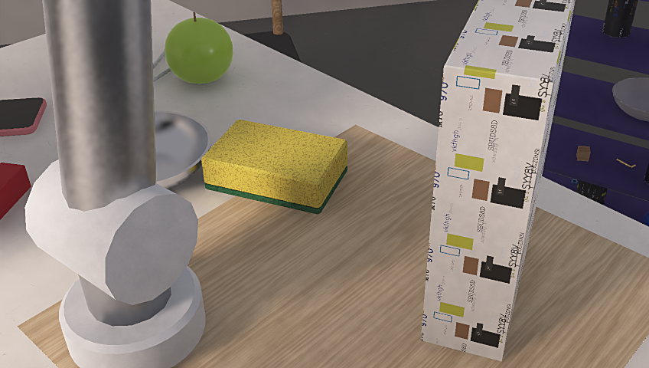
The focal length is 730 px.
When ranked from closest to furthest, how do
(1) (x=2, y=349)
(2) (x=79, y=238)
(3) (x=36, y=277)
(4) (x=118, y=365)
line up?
(2) (x=79, y=238)
(4) (x=118, y=365)
(1) (x=2, y=349)
(3) (x=36, y=277)

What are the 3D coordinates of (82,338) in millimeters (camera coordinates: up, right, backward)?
(-101, -159, -478)

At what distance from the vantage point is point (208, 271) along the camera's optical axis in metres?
0.58

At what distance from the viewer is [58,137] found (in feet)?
1.40

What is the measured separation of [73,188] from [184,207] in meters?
0.07

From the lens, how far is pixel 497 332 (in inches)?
19.10

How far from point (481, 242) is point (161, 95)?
484 millimetres

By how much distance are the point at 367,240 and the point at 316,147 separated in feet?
0.34

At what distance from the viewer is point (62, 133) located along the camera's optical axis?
1.369 feet

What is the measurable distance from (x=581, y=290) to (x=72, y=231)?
37.0cm

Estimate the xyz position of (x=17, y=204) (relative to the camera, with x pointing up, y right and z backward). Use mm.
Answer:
(-18, -277, -658)

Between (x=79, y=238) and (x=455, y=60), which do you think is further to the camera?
(x=79, y=238)

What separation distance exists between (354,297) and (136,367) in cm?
16.8

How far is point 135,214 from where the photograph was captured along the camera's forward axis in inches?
16.81

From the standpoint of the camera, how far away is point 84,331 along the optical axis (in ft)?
1.58

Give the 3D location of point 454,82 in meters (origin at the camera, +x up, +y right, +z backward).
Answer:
(0.055, 0.070, -0.393)

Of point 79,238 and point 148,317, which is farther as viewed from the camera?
point 148,317

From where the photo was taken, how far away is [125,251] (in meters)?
0.43

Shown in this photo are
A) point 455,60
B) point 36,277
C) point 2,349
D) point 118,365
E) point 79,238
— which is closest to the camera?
point 455,60

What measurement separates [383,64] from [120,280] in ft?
8.23

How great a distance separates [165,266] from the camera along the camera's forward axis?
0.47 m

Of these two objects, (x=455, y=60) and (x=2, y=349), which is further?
(x=2, y=349)

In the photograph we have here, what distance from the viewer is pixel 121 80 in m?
0.40
